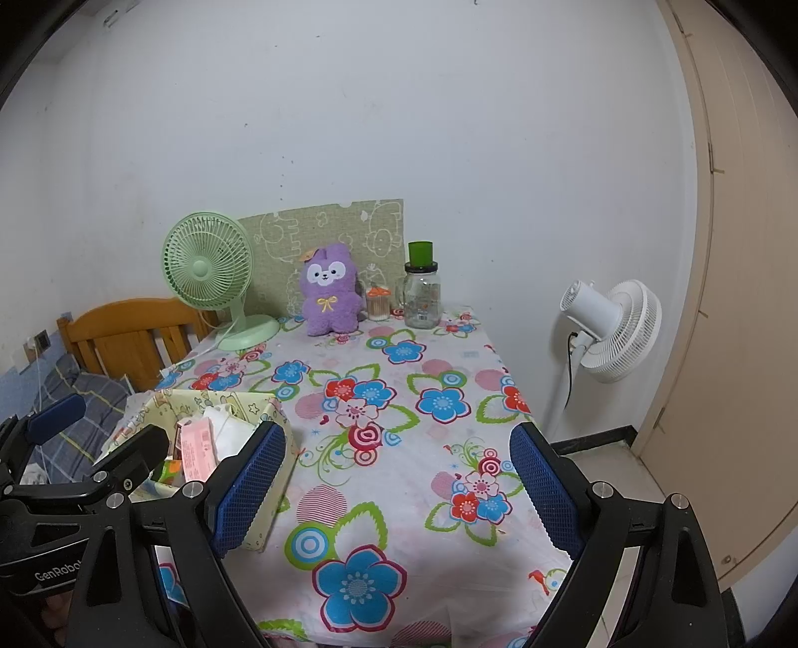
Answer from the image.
open gripper how much for the purple plush located at (330, 307)? Use centimeters. A rough figure will do. Reply in plain English. -> Somewhere near 12 centimetres.
Any idea how far the pink packet located at (200, 462) is from the purple plush located at (330, 307)? Use centimeters. A rough figure will do. Reply in plain English. -> Roughly 46 centimetres.
What depth does the camera see the pink packet located at (200, 462) at? Use centimeters. A rough figure will do. Reply in plain English. -> About 24 centimetres.
